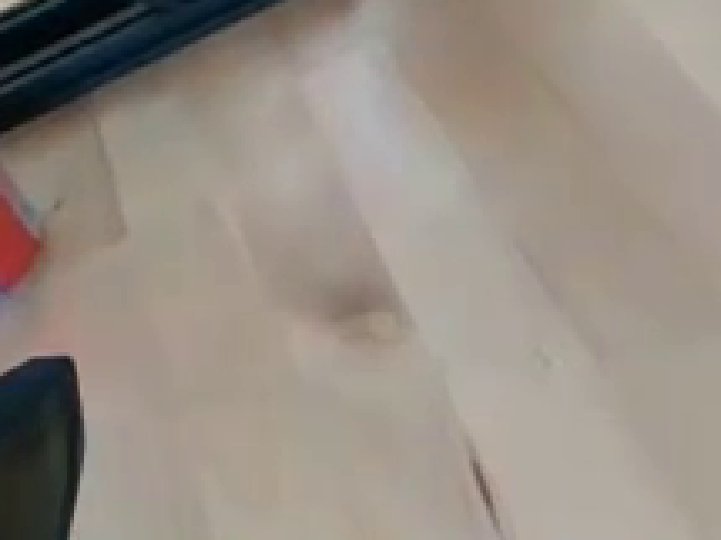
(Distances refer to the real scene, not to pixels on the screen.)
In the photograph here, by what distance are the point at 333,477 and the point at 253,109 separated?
0.193 m

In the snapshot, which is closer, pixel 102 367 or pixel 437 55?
pixel 102 367

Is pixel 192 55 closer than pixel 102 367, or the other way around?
pixel 102 367

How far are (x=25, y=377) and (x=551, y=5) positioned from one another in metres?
0.413

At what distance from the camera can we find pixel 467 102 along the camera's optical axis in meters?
0.453

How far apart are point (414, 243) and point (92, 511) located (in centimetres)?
15.1

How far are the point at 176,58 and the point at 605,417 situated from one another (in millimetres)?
289

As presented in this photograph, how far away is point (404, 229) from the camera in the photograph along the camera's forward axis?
0.420 meters

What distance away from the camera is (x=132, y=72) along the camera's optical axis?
1.746ft

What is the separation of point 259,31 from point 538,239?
0.197 m

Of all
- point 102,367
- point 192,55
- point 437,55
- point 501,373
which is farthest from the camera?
point 192,55

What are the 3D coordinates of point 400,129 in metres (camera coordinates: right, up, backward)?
(0.017, 0.059, -0.454)

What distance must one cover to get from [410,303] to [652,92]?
12.8 cm

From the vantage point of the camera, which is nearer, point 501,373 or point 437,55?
point 501,373

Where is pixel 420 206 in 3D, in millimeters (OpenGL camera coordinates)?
(23, 25, -425)

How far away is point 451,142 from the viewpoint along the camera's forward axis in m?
0.440

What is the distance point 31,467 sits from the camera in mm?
89

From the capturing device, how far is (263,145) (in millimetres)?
473

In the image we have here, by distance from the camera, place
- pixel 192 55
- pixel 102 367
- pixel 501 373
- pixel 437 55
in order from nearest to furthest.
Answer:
pixel 501 373 → pixel 102 367 → pixel 437 55 → pixel 192 55

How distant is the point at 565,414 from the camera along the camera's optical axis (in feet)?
1.159

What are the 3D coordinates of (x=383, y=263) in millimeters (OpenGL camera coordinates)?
(9, 3, -413)

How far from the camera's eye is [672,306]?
0.365 m

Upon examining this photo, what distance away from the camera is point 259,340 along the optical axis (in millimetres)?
408
